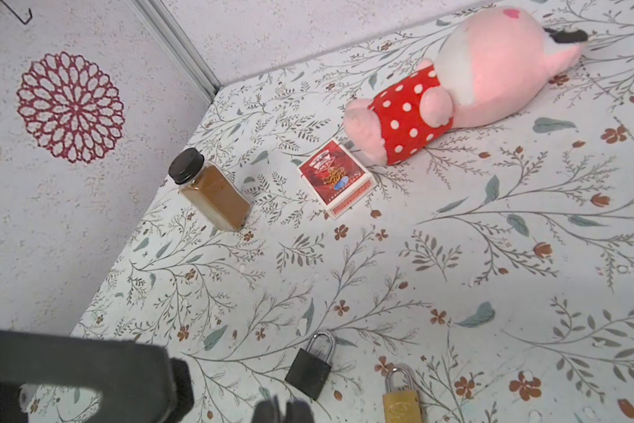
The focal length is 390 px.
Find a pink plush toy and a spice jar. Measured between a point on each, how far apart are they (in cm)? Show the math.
Pink plush toy: pixel (501, 55), depth ~ 31.5 cm
Spice jar: pixel (209, 190), depth ~ 45.0 cm
Offset in the image plane ~ 28.2 cm
Depth offset = 45.0 - 31.5 = 13.5 cm
Straight-line distance = sqrt(offset in the image plane**2 + depth offset**2) = sqrt(28.2**2 + 13.5**2) = 31.3 cm
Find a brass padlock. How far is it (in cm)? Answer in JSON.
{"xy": [401, 401], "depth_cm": 26.7}
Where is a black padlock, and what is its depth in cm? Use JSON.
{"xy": [309, 370], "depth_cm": 31.6}
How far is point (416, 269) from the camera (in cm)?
32.9
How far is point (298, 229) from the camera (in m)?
0.434
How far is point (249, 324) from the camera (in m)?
0.392
